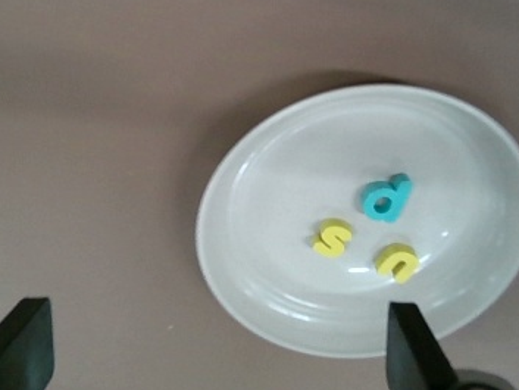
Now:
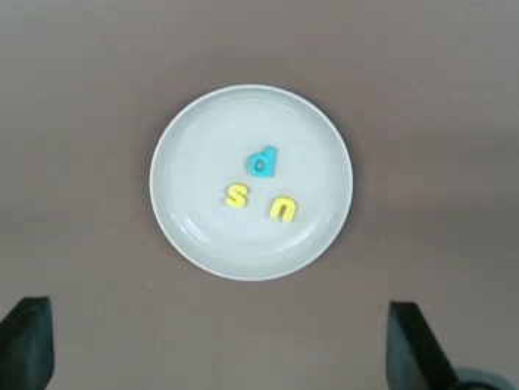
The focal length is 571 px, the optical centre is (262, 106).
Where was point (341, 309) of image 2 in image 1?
hidden
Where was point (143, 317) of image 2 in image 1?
[155, 368]
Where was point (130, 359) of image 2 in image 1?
out of view
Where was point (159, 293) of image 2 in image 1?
[183, 344]
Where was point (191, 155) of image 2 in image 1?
[271, 174]
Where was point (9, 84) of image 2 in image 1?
out of view
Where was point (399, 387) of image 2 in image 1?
on the gripper
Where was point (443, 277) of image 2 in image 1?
out of view
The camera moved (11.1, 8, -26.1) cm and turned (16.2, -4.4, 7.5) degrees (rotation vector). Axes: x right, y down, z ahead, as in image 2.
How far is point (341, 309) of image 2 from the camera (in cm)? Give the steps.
Match in image 1: hidden, so can't triangulate
Depth by eye ≈ 60.1 cm
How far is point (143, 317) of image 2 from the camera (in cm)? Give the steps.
Match in image 1: (155, 368)
Lens distortion: small
With the camera's turn undone = (155, 368) rotated by (-16.2, 4.4, -7.5) degrees = (237, 607)
Disparity in y = 607 - 317 = 290 px
Pixels from centre = 607 - 106 = 501 px
Depth = (focal length × move down - pixels from centre × move ahead) / disparity = (571 × 8 - 501 × (-26.1)) / 290 = (4568 - (-13076.1)) / 290 = 17644.1 / 290 = 60.8 cm
